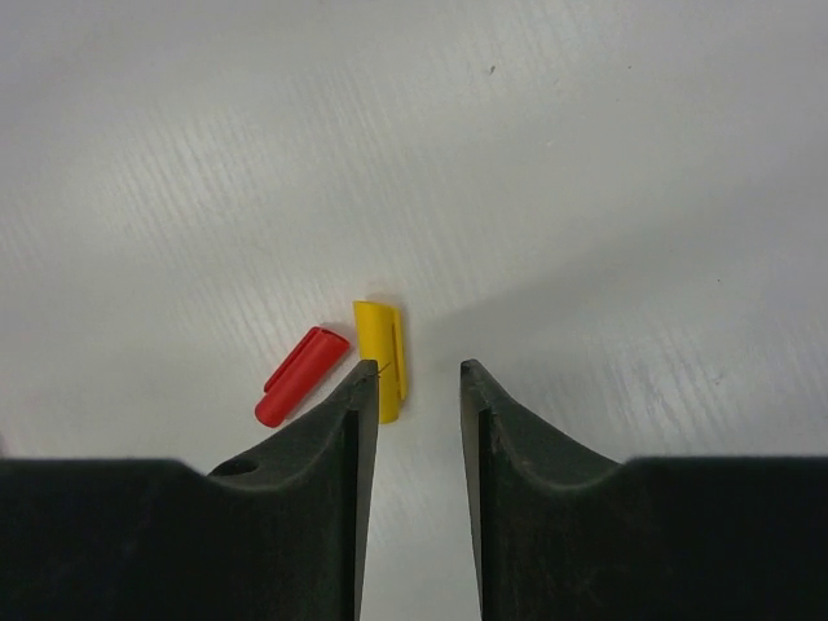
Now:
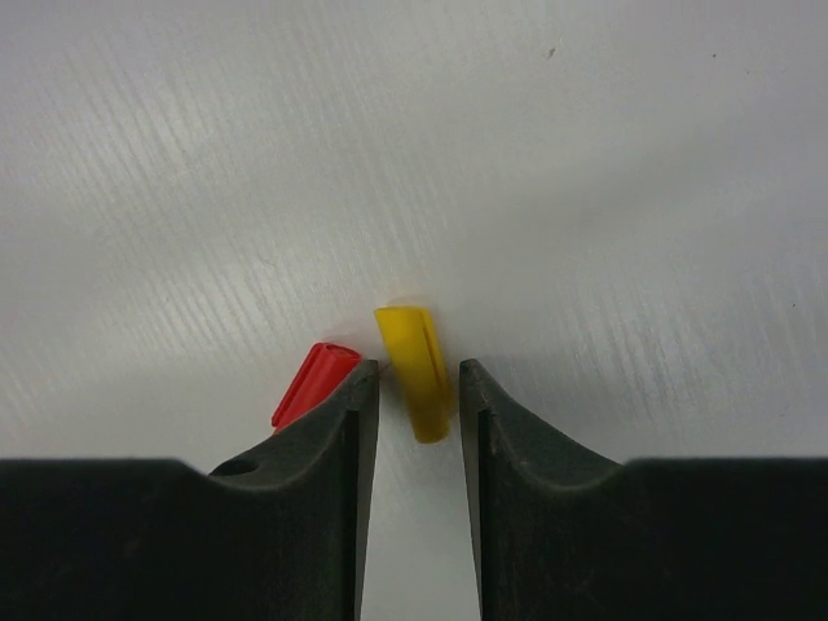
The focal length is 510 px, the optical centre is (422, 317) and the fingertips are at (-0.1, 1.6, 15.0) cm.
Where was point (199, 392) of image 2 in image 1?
[204, 363]
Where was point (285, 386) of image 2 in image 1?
[278, 359]
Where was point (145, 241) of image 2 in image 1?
[164, 234]
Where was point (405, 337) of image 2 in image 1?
[376, 328]
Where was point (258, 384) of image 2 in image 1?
[253, 356]
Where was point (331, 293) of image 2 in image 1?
[319, 283]
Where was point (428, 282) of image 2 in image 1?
[401, 279]
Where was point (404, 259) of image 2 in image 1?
[381, 258]
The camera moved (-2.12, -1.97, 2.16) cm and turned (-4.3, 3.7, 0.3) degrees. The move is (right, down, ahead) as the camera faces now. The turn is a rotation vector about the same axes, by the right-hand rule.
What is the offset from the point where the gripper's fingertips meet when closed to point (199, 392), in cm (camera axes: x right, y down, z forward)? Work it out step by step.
In image 1: (204, 363)
Lens distortion: small
Without the rotation = (204, 363) rotated by (4.3, -3.7, -0.3) degrees = (165, 327)
Disparity in y = 327 - 392 = -65 px
Pixels from centre = 327 - 317 = 10 px
Depth = (focal length * move down - pixels from centre * move ahead) / disparity = (510 * (-1.97) - 10 * 2.16) / (-65) = (-1004.7 - 21.6) / (-65) = -1026.3 / (-65) = 15.8 cm
Right of the camera = (x - centre x) * depth / focal length = (199 - 422) * 15.8 / 510 = -6.9 cm
Down from the camera = (y - centre y) * depth / focal length = (392 - 317) * 15.8 / 510 = 2.3 cm
Offset = (right, down, depth) - fingertips = (-6.9, 2.3, 15.8) - (-0.1, 1.6, 15.0) = (-6.8, 0.7, 0.8) cm
Is that point where the fingertips would close? no
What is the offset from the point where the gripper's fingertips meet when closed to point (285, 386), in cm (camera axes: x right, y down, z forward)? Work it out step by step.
In image 1: (278, 359)
Lens distortion: small
Without the rotation = (278, 359) rotated by (4.3, -3.7, -0.3) degrees = (242, 322)
Disparity in y = 322 - 386 = -64 px
Pixels from centre = 322 - 317 = 5 px
Depth = (focal length * move down - pixels from centre * move ahead) / disparity = (510 * (-1.97) - 5 * 2.16) / (-64) = (-1004.7 - 10.8) / (-64) = -1015.5 / (-64) = 15.9 cm
Right of the camera = (x - centre x) * depth / focal length = (285 - 422) * 15.9 / 510 = -4.3 cm
Down from the camera = (y - centre y) * depth / focal length = (386 - 317) * 15.9 / 510 = 2.2 cm
Offset = (right, down, depth) - fingertips = (-4.3, 2.2, 15.9) - (-0.1, 1.6, 15.0) = (-4.2, 0.6, 0.9) cm
Is that point where the fingertips would close? maybe
